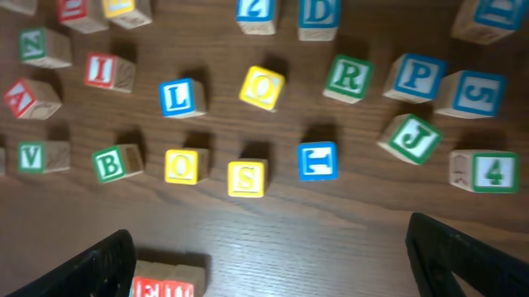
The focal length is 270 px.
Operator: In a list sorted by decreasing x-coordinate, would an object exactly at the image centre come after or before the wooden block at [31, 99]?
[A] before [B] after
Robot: [A]
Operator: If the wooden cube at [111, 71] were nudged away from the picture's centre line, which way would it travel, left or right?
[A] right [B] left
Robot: [B]
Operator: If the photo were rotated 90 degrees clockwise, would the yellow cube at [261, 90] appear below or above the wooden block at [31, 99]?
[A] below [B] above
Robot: [A]
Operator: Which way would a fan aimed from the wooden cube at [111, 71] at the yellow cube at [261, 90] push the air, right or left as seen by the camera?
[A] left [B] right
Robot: [B]
